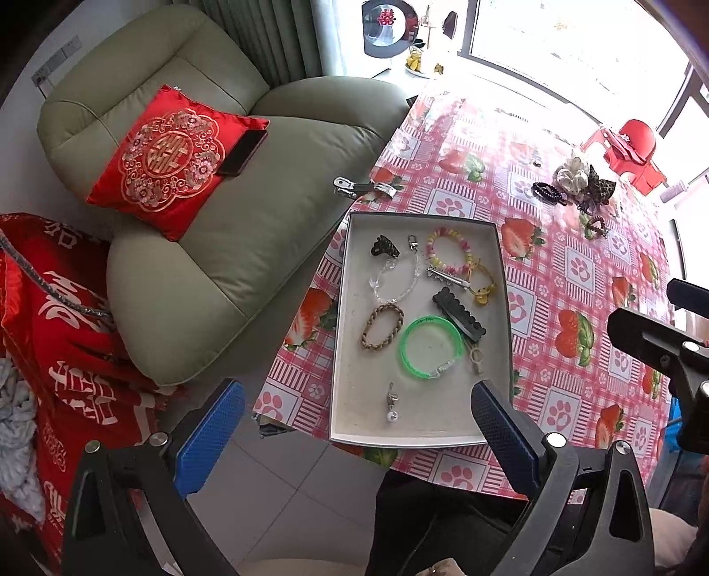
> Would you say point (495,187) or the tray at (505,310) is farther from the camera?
Point (495,187)
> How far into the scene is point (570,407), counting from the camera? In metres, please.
0.286 m
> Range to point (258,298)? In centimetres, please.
51.3 cm
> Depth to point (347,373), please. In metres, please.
0.323 m
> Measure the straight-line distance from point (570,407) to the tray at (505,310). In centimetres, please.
18.8 cm
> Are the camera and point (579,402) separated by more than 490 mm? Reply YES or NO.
NO
